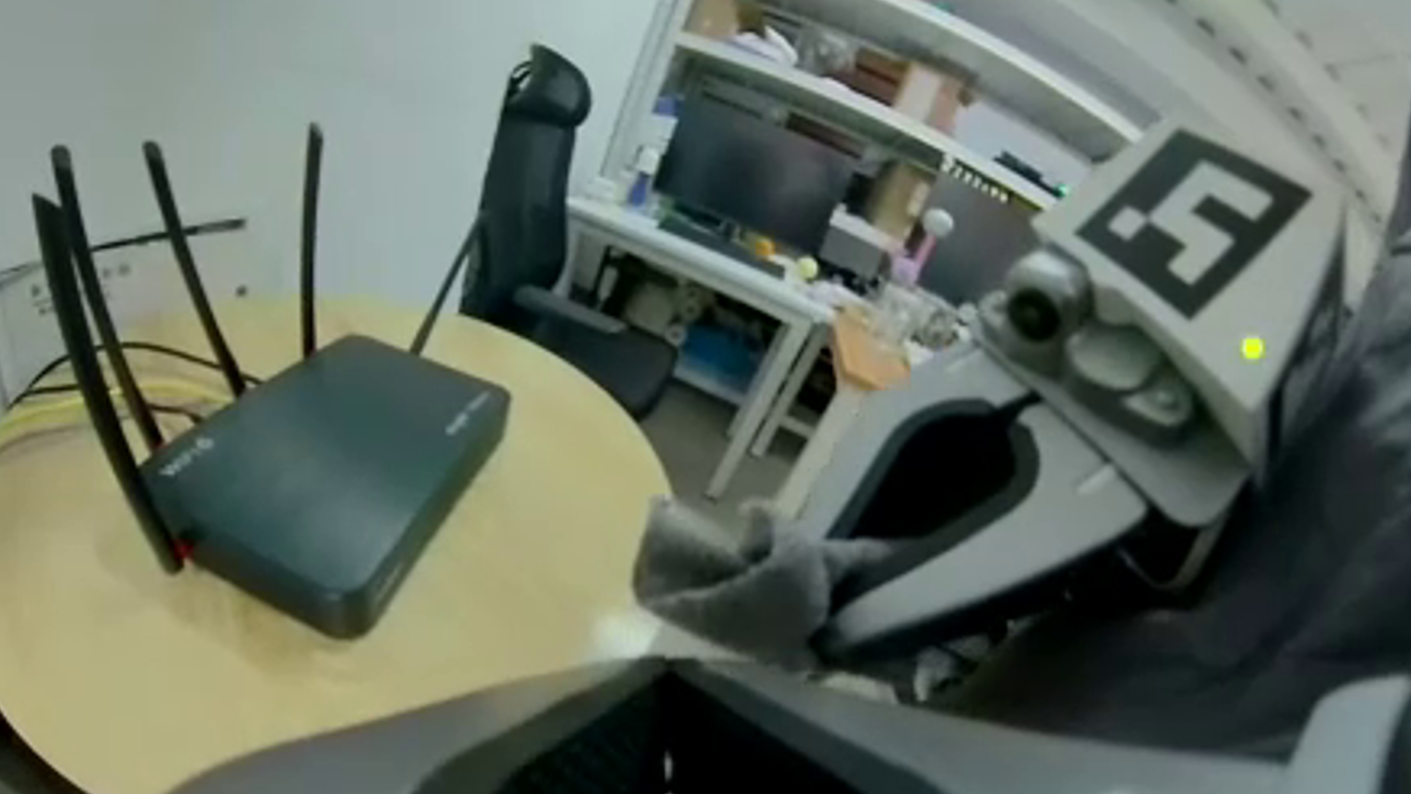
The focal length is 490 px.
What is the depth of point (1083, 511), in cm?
10.5
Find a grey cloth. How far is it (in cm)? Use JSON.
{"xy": [757, 595], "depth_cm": 11.9}
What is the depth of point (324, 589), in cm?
21.5
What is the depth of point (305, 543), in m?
0.228
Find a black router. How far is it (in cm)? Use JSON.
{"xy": [318, 485], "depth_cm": 26.2}
